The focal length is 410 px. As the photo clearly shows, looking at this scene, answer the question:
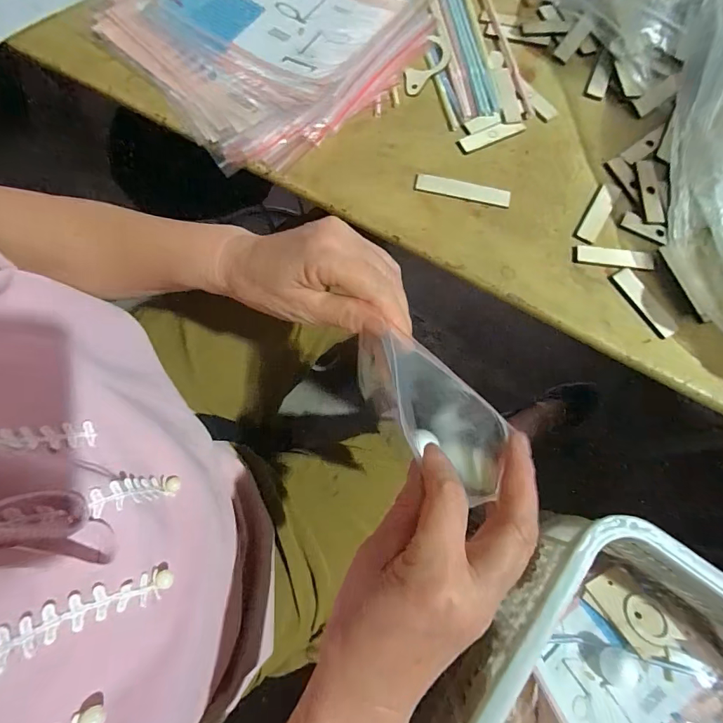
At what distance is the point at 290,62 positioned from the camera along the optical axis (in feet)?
1.250

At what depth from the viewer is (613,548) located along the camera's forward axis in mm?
465

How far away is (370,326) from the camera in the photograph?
0.827 feet

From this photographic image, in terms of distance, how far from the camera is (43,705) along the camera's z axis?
17.7cm

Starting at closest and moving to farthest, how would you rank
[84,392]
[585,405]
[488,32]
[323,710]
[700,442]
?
[323,710] → [84,392] → [488,32] → [700,442] → [585,405]

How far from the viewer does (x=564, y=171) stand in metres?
0.352

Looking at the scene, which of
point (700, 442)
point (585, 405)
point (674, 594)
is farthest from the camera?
point (585, 405)

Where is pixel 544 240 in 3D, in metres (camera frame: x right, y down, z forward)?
(0.151, -0.100, 0.337)

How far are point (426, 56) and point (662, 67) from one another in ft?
0.697

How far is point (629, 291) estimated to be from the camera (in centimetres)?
32.0

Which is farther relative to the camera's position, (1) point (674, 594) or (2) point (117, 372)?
(1) point (674, 594)

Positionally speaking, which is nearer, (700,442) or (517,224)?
(517,224)

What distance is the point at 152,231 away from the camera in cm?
29.4

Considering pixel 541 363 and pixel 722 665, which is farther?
pixel 541 363

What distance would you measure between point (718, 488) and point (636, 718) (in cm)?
53.8

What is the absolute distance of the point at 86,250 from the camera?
0.293 meters

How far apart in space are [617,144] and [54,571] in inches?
19.42

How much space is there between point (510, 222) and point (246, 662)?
43.8cm

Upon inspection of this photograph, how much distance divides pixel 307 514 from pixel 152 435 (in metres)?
0.222

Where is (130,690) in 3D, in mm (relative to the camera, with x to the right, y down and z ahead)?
(-112, 160, 207)

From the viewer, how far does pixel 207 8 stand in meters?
0.406

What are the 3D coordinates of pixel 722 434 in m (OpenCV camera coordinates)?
(0.672, 0.135, 0.760)

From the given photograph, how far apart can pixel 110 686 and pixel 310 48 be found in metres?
0.489
